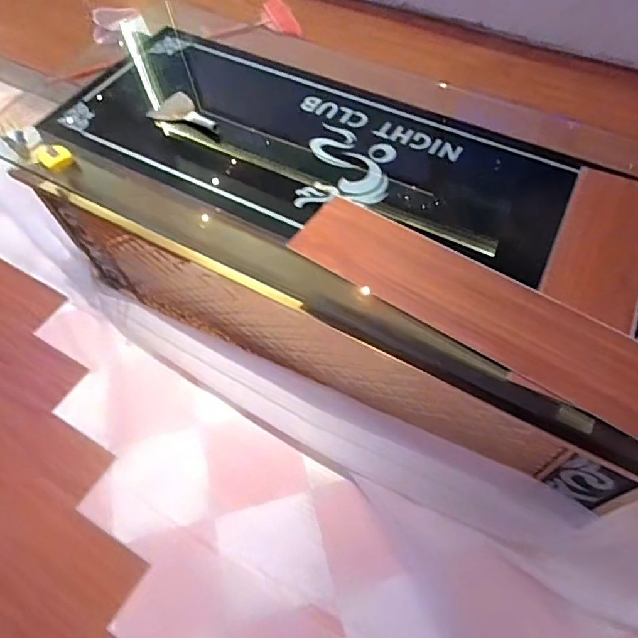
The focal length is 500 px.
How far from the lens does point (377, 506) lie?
1388 mm

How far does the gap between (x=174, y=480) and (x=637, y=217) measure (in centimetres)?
141.5

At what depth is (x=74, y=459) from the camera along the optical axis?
1.585 meters

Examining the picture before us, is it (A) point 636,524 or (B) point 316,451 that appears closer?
(A) point 636,524

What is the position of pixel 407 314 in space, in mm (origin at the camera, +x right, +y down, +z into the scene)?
(178, -8, 977)

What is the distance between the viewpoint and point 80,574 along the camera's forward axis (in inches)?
54.69

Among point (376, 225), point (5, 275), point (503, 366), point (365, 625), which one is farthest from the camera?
point (5, 275)

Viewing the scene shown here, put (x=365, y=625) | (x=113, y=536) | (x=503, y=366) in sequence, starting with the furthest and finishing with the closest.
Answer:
(x=113, y=536), (x=365, y=625), (x=503, y=366)

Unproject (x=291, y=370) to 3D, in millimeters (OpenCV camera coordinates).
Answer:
(-79, 156, 1493)

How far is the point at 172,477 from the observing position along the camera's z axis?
1.545m

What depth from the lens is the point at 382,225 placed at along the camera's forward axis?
3.500 feet

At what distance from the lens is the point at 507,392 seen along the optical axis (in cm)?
91.1

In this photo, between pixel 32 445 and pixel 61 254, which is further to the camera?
pixel 61 254

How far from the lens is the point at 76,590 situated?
1371mm

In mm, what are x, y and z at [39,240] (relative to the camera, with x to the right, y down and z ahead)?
(-1060, -301, 1969)

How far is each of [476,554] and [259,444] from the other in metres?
0.701

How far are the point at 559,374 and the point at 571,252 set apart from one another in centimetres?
35.7

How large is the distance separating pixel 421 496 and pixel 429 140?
92.7cm

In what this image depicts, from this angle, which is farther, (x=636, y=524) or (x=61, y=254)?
(x=61, y=254)

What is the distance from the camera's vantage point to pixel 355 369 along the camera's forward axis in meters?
1.306

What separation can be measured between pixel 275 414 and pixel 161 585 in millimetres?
539

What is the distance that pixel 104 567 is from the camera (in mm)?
1390

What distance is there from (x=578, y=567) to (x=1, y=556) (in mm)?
1546
